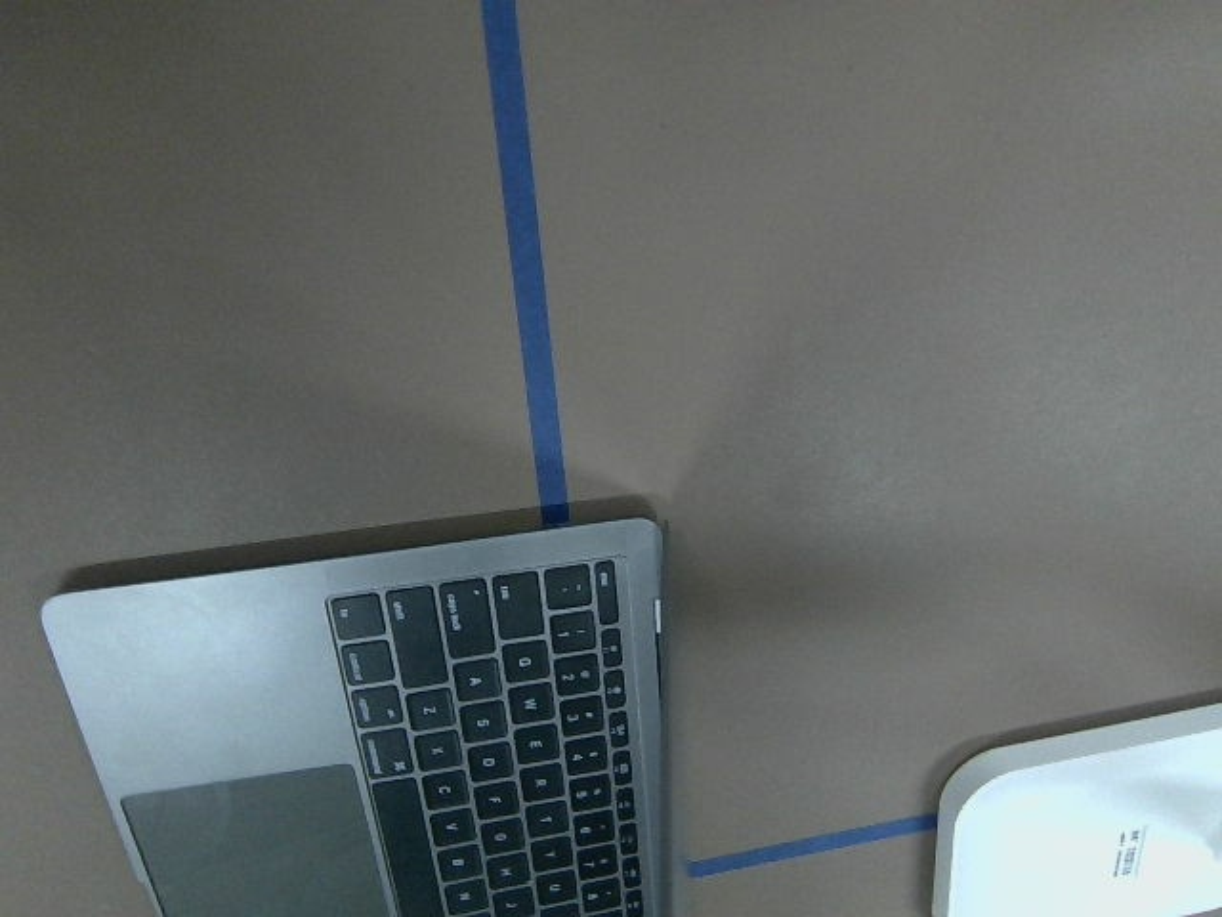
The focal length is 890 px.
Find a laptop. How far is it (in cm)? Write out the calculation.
Position in the image: (396, 734)
Edges: (83, 731), (662, 717)
Size in pixels = √((662 - 83)² + (731 - 717)²) = 579 px
Real size ≈ 21.3 cm
Depth = focal length · real size / size in pixels = 890 · 21.3 / 579 = 32.7 cm
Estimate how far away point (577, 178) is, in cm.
27.5
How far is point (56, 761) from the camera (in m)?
0.327
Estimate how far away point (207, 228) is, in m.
0.264
